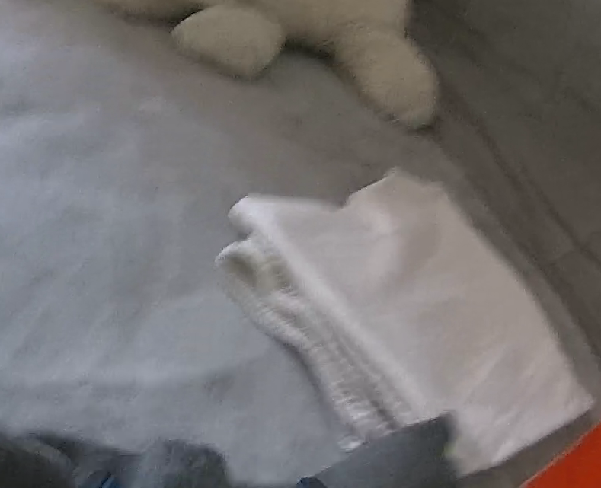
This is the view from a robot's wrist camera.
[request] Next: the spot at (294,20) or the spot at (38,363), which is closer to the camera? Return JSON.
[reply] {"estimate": "spot at (38,363)"}
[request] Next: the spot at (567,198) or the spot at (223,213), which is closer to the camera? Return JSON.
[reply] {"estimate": "spot at (223,213)"}
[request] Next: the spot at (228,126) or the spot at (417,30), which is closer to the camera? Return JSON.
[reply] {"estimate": "spot at (228,126)"}
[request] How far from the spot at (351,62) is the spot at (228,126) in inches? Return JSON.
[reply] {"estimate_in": 6.9}
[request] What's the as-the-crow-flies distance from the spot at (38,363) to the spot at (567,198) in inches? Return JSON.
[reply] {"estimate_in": 15.3}
